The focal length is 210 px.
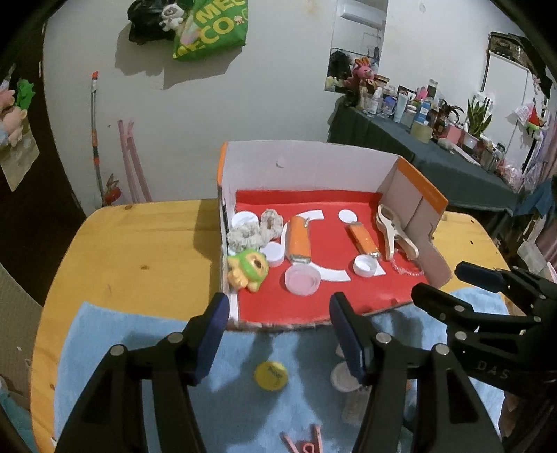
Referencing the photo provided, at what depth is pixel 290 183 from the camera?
30.6 cm

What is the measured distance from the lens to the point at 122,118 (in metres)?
0.757

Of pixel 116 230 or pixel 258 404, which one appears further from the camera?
pixel 116 230

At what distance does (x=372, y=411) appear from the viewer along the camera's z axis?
0.135 ft

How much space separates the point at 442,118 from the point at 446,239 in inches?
36.09

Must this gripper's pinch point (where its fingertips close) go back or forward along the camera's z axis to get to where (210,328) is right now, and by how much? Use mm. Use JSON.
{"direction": "back", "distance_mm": 46}

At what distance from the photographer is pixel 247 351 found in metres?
0.173

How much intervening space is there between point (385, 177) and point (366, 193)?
0.144 ft

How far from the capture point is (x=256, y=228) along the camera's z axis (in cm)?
25.3

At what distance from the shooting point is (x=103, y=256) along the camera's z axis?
24.1 cm

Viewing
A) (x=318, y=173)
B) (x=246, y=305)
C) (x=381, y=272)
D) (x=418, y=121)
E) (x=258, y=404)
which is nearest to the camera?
(x=258, y=404)

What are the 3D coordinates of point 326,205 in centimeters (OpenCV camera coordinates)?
(7.6, -5.7, 33.4)

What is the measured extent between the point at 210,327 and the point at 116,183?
140.3 cm

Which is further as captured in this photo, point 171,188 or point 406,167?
point 171,188

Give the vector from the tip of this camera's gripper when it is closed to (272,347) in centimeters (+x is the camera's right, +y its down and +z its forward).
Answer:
(-0.6, 6.2, 4.8)

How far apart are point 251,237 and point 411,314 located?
21.4 cm

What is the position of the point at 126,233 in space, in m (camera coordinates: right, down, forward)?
(-0.239, -0.011, 0.274)

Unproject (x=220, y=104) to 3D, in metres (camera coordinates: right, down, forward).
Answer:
(-0.278, -0.655, 0.846)

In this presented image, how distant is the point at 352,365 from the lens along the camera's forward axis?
0.233 ft

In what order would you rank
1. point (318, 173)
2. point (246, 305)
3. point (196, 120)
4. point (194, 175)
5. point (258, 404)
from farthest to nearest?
point (194, 175) > point (196, 120) > point (318, 173) > point (246, 305) > point (258, 404)

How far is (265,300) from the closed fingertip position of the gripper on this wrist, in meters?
0.092

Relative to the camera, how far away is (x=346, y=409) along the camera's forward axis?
141 mm

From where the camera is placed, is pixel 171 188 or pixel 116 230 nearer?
pixel 116 230

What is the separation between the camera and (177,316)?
0.659ft

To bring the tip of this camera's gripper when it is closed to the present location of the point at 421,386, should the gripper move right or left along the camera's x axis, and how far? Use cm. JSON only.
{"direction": "right", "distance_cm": 5.4}

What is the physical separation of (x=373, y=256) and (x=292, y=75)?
37.98 inches

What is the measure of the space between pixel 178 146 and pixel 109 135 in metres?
0.449
